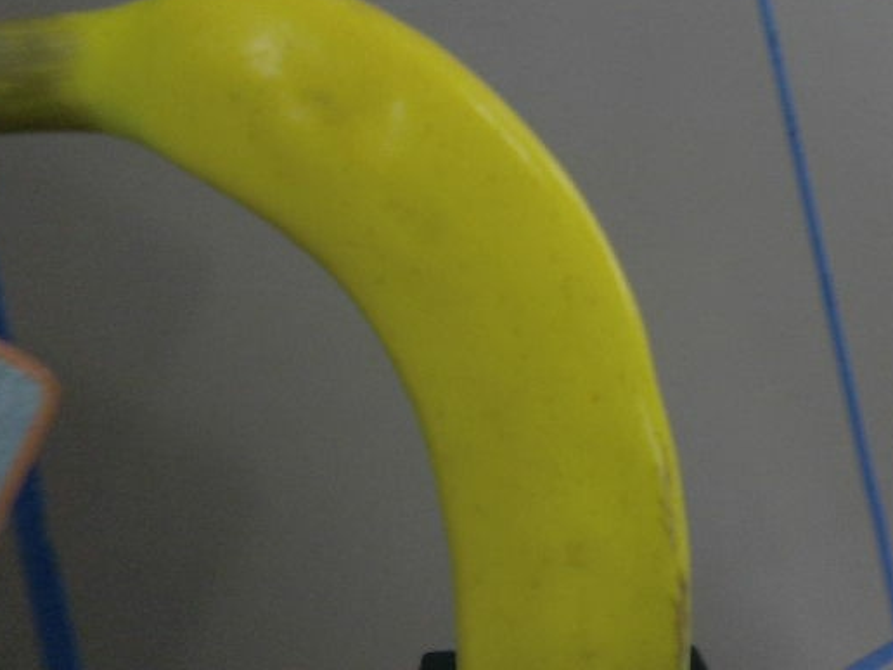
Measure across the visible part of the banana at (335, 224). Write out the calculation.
Real size ≈ 12.9 cm
Endpoints: (132, 2), (690, 610)
Size in the image = sqrt((690 - 132)^2 + (610 - 2)^2) = 825 px
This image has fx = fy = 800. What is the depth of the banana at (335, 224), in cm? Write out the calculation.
Distance = focal length * real size / size in the image = 800 * 12.9 / 825 = 12.5 cm
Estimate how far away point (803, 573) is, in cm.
40.2
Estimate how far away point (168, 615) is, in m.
0.27
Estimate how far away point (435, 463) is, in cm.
12.4
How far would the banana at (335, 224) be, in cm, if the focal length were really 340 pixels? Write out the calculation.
Distance = focal length * real size / size in the image = 340 * 12.9 / 825 = 5.3 cm
